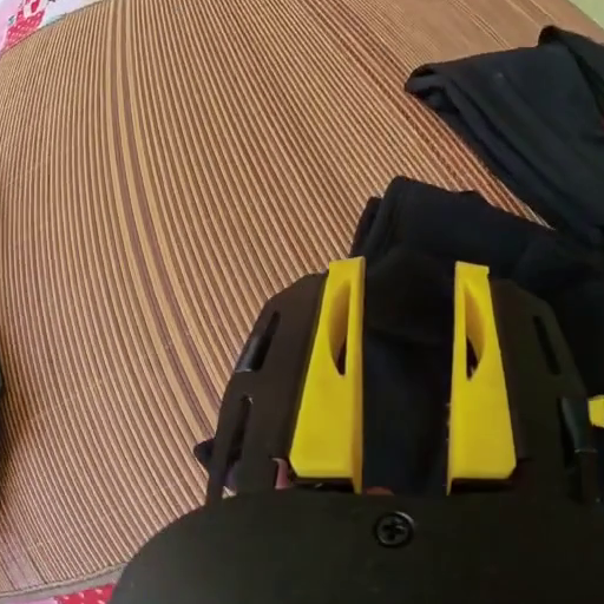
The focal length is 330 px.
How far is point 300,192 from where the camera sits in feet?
0.974

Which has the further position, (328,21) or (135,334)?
(328,21)

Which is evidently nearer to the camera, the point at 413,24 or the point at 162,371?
the point at 162,371

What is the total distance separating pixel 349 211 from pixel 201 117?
0.193 m

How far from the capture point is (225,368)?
0.254 meters

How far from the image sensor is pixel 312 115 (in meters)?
0.325

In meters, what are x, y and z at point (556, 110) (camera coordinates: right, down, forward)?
(0.289, -0.233, 0.271)

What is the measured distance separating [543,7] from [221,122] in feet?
2.842

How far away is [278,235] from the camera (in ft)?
0.935

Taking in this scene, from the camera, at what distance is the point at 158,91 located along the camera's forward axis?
331mm

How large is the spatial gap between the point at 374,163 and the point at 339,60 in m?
0.176

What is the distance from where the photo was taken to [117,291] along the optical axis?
0.271 metres

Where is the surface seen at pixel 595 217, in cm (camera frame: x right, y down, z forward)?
(29.8, -8.6, 24.3)

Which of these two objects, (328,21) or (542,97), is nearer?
(542,97)

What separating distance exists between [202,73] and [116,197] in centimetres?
17.9

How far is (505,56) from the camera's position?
0.946 ft

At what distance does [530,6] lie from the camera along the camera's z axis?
0.456m

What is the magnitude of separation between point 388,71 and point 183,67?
259 mm

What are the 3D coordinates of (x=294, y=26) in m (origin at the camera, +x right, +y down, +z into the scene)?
(-0.041, -0.380, 0.378)

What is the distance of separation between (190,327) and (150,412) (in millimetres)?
72

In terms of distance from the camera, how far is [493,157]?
0.962 feet
